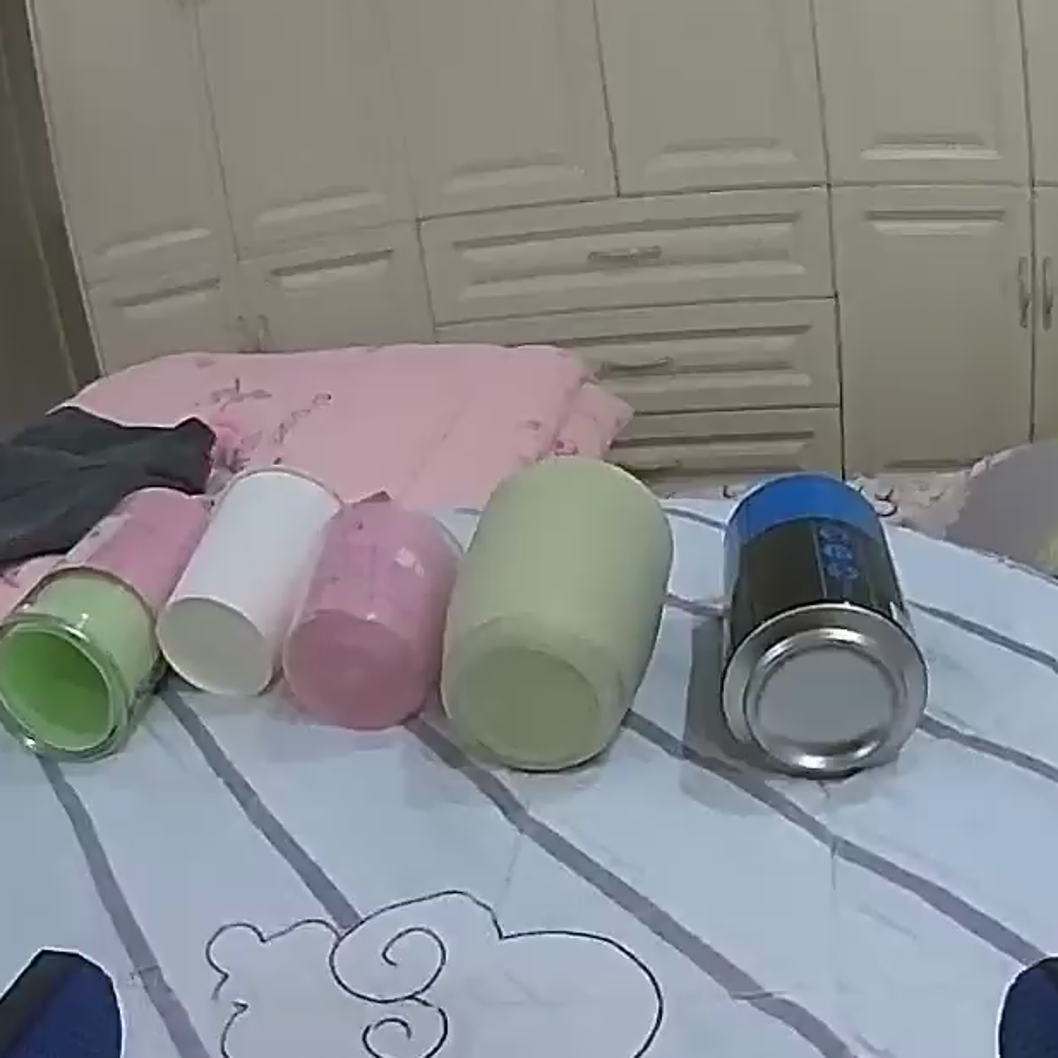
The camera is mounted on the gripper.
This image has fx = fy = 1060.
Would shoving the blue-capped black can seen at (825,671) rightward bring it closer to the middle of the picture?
no
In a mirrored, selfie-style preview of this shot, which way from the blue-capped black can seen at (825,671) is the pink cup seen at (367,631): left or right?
right
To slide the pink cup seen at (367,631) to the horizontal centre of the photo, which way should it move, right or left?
right
